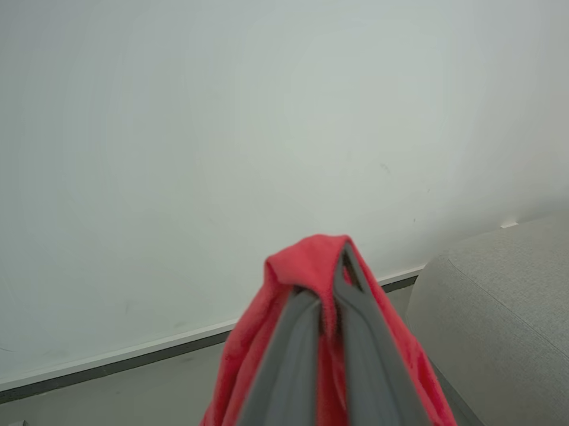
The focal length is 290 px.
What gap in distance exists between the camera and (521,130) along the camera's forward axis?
0.785 meters

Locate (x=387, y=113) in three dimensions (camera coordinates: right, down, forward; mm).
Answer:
(239, -230, 648)

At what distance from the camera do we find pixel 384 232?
81.1cm

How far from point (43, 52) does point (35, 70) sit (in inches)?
1.14

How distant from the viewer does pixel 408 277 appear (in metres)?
0.926

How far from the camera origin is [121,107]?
51.3 centimetres

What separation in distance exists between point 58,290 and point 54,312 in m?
0.058

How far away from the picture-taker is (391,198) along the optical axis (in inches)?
29.98

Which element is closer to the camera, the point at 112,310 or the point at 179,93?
the point at 179,93

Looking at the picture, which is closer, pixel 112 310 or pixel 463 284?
pixel 463 284

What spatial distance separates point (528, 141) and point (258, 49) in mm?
868

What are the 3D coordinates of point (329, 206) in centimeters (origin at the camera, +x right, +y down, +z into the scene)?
(11.5, -1.6, 71.7)

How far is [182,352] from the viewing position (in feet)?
2.547

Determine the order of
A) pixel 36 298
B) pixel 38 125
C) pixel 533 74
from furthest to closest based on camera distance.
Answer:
pixel 533 74
pixel 36 298
pixel 38 125

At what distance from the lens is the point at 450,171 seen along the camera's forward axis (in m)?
0.780

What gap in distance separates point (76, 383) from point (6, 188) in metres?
0.497

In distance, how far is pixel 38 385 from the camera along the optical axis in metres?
0.691
